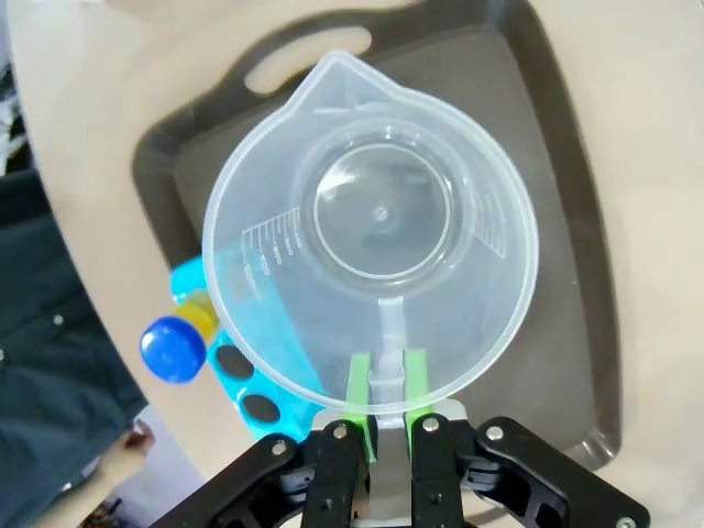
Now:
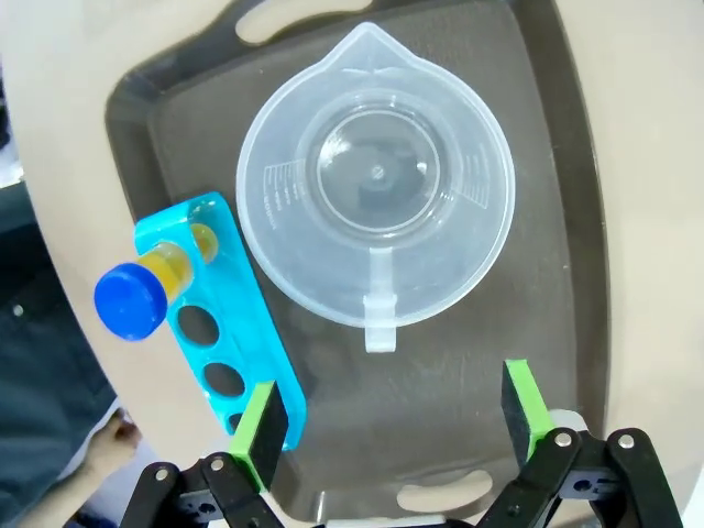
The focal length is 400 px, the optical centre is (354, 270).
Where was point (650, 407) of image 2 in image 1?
[669, 407]
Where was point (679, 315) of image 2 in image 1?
[691, 317]
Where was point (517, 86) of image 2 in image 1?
[516, 114]
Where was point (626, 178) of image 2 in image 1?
[630, 192]
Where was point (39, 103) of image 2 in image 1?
[65, 157]
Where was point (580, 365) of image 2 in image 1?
[595, 373]
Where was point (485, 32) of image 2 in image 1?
[481, 64]
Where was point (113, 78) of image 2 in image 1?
[135, 132]
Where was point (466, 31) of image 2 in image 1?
[463, 65]
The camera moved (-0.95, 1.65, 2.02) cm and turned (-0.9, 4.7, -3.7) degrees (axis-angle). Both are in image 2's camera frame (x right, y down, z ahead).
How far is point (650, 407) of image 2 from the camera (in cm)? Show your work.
Same point in image 1: (669, 407)
Lens distortion: too large to triangulate
Estimated depth ≈ 29.0 cm
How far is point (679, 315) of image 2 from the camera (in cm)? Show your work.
Same point in image 1: (691, 317)
Lens distortion: too large to triangulate
Estimated depth ≈ 25.9 cm
